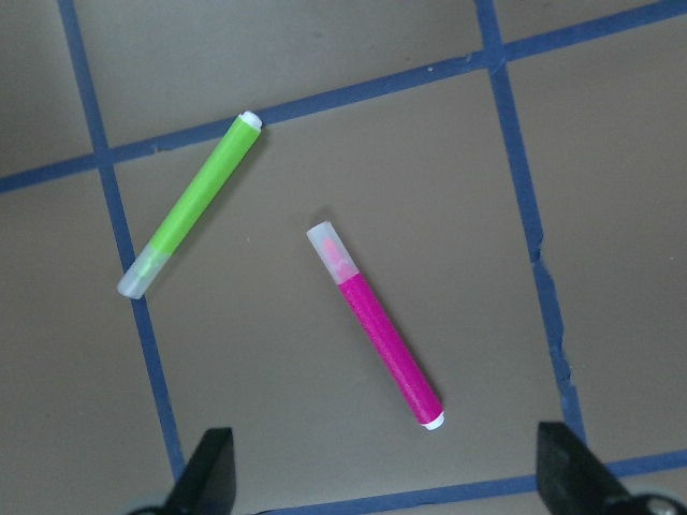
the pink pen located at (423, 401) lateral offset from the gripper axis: 3.1 cm right.
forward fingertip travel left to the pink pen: 11.6 cm.
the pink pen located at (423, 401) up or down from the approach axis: Down.
